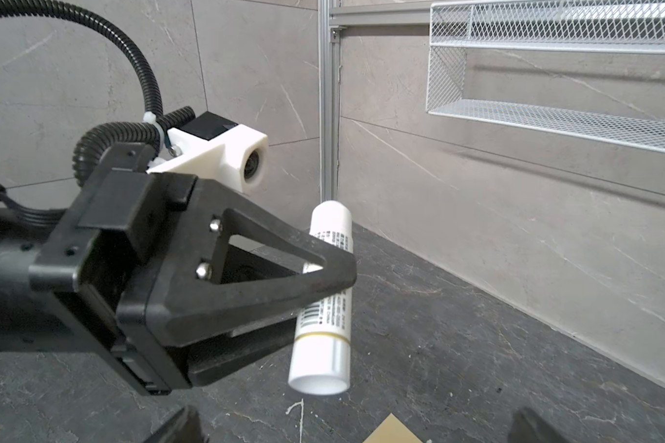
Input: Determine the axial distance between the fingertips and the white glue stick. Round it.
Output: 3 centimetres.
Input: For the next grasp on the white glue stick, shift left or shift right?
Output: Left.
